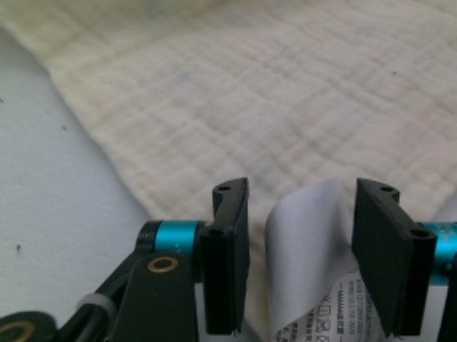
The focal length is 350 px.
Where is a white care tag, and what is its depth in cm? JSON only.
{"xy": [326, 326], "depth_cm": 8.1}
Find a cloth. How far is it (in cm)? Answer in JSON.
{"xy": [290, 93], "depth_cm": 14.2}
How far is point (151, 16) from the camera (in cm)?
16.3
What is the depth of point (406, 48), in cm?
15.7
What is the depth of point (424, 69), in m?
0.15
